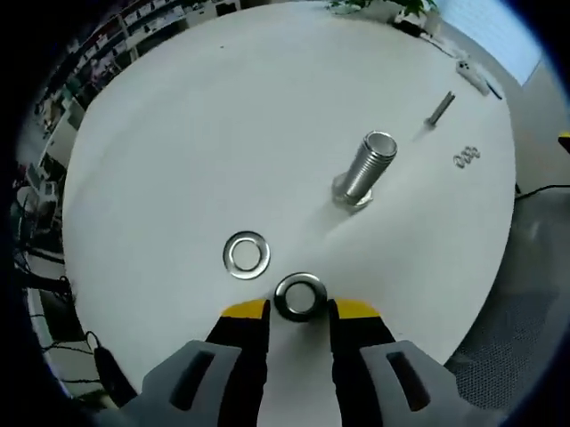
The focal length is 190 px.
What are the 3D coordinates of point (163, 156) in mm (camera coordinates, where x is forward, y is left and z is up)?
(166, 152, 70)

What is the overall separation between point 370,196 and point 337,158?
45 mm

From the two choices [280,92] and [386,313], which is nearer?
[386,313]

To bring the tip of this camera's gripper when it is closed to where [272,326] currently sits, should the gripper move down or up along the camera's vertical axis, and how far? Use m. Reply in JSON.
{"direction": "down", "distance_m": 0.031}

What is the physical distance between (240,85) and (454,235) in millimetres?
307

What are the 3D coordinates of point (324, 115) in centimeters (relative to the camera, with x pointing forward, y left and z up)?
(17.7, -2.8, 10.8)

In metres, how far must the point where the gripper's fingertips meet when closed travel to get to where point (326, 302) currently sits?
0.026

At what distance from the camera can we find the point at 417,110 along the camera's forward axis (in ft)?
0.617

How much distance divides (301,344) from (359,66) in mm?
363

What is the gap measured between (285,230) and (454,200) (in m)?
0.180

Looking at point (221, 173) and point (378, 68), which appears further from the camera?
point (378, 68)

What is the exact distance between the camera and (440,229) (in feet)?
0.467

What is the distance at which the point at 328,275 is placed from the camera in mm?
134

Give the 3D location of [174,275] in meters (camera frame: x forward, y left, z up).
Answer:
(0.133, 0.107, -0.050)

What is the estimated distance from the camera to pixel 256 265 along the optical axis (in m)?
0.136

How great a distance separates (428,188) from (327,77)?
7.42 inches

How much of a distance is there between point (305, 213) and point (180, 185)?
122mm

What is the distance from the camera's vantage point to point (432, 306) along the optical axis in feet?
0.404

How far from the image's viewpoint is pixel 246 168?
0.159 metres

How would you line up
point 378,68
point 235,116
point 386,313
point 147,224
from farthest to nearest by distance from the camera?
point 378,68
point 235,116
point 147,224
point 386,313

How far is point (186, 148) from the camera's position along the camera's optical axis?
168mm

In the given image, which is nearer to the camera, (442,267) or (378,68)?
(442,267)

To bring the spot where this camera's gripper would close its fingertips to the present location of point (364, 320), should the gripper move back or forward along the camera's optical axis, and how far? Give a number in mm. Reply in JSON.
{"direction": "back", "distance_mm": 46}

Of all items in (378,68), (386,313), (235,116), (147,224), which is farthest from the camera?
(378,68)

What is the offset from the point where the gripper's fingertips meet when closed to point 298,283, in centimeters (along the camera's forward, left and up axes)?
(0.8, -0.3, 0.3)

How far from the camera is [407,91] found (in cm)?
20.1

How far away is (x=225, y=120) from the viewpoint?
177 mm
